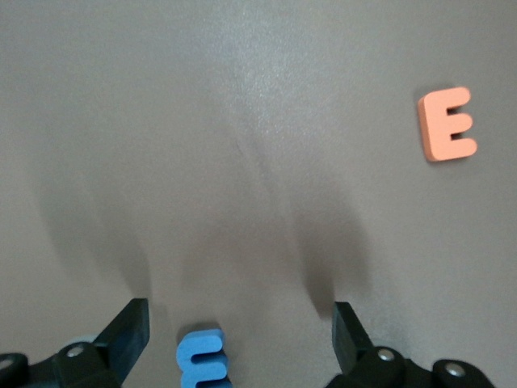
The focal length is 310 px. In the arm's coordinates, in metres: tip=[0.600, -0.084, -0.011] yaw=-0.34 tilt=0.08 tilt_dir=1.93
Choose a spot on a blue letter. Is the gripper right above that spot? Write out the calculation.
Blue letter: pixel (200, 361)
Going straight down, the gripper lands at: (241, 315)
Error right in the image ≈ -0.021 m
Error up in the image ≈ -0.020 m
Image right, in the arm's axes = (cos(yaw), sin(yaw)) = (cos(-0.34), sin(-0.34)) = (0.943, -0.333)
Image up, in the arm's axes = (-sin(yaw), cos(yaw)) = (0.333, 0.943)
Move = error right × image right + error up × image up = -0.021 × (0.943, -0.333) + (-0.020) × (0.333, 0.943) = (-0.026, -0.012) m
Goal = tip + move = (0.600, -0.084) + (-0.026, -0.012) = (0.574, -0.096) m
Distance to move = √((-0.026)² + (-0.012)²) = 0.029 m
Lined up (within 0.02 m)? 0.029 ≥ 0.02, so no
